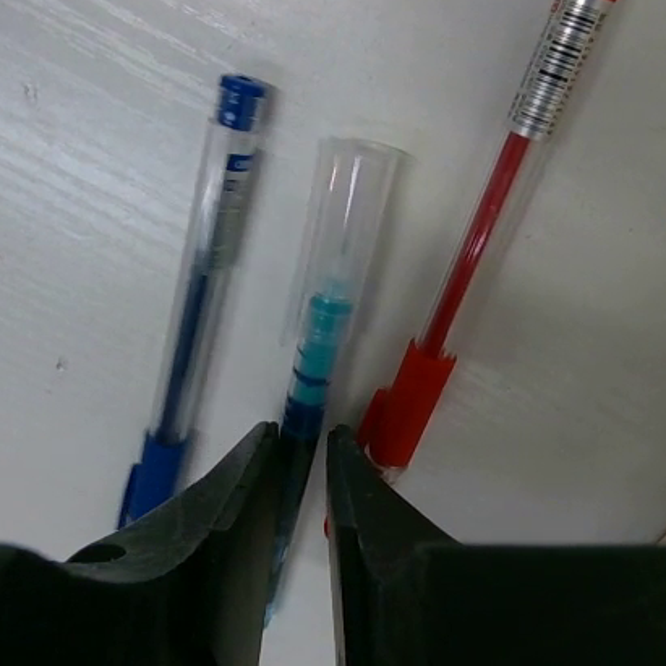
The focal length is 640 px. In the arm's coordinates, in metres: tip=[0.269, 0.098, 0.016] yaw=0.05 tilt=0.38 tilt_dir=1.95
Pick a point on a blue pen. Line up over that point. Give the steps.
Blue pen: at (230, 151)
Going straight down, the gripper lands at: (300, 438)
Gap right in the picture ≈ -0.012 m
Gap up in the picture ≈ 0.065 m
Picture right, in the arm's axes = (cos(yaw), sin(yaw)) = (cos(0.05), sin(0.05)) = (0.999, 0.050)
Picture up, in the arm's axes = (-sin(yaw), cos(yaw)) = (-0.050, 0.999)
Move = gap right × picture right + gap up × picture up = -0.012 × (0.999, 0.050) + 0.065 × (-0.050, 0.999) = (-0.015, 0.064) m
Target = tip + move = (0.269, 0.098) + (-0.015, 0.064) = (0.254, 0.162) m
Length of the move = √((-0.015)² + 0.064²) = 0.066 m
Lined up to begin with (within 0.02 m)? 0.066 ≥ 0.02, so no
